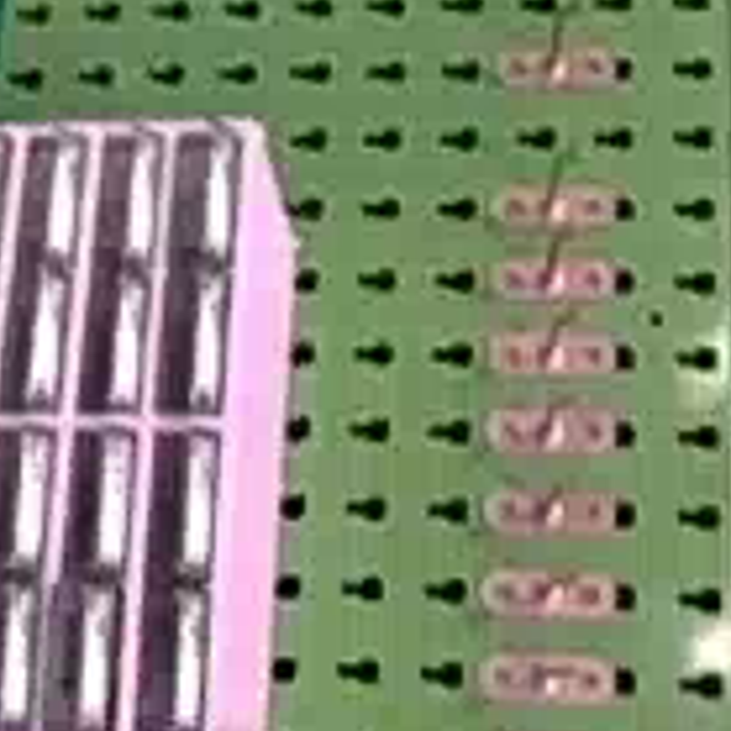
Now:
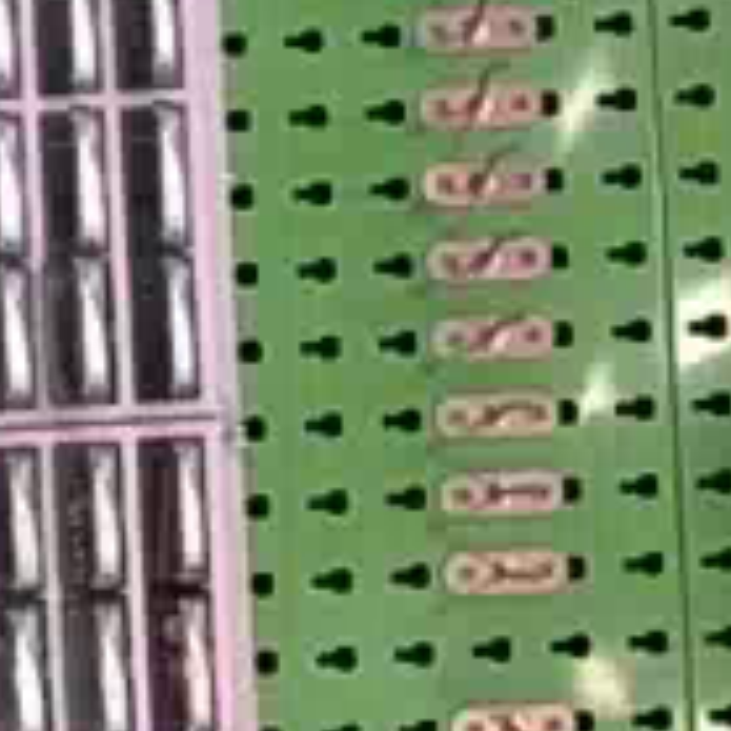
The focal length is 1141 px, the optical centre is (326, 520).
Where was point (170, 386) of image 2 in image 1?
[170, 727]
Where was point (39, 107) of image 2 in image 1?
[75, 424]
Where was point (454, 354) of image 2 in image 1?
[503, 693]
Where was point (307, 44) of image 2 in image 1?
[377, 357]
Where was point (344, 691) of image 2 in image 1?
out of view
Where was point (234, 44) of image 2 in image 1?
[301, 353]
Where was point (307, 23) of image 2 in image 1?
[377, 338]
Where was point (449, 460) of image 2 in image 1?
out of view
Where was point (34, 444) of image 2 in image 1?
out of view
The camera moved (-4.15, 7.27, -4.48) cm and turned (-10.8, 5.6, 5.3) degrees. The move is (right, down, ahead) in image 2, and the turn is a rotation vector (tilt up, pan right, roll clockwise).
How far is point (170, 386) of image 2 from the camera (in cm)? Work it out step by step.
Match in image 1: (170, 727)
Lens distortion: small
With the camera's turn undone = (170, 727) rotated by (10.8, -5.6, -5.3) degrees = (68, 530)
Parallax in y = 530 - 386 = 144 px
Pixels from centre = 530 - 520 = 10 px
Depth = (focal length * move down - pixels from centre * move ahead) / parallax = (1141 * 7.27 - 10 * (-4.48)) / 144 = (8295.07 - (-44.8)) / 144 = 8339.87 / 144 = 57.9 cm
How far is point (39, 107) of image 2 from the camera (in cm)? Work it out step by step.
Match in image 1: (75, 424)
Lens distortion: small
With the camera's turn undone = (75, 424) rotated by (10.8, -5.6, -5.3) degrees = (-74, 226)
Parallax in y = 226 - 107 = 119 px
Pixels from centre = 226 - 520 = -294 px
Depth = (focal length * move down - pixels from centre * move ahead) / parallax = (1141 * 7.27 - (-294) * (-4.48)) / 119 = (8295.07 - 1317.12) / 119 = 6977.95 / 119 = 58.6 cm
